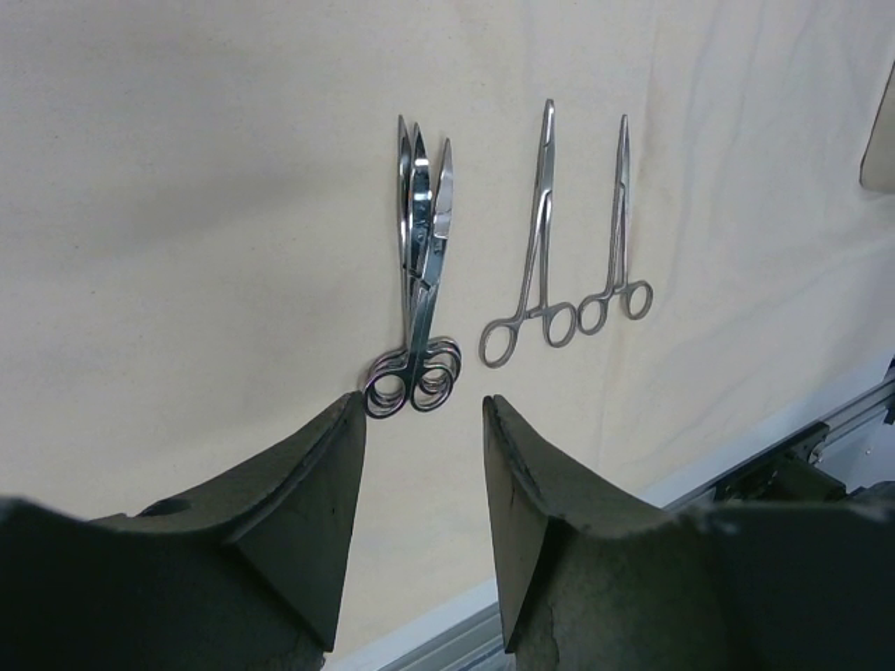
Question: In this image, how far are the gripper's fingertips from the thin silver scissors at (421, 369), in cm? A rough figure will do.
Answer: 13 cm

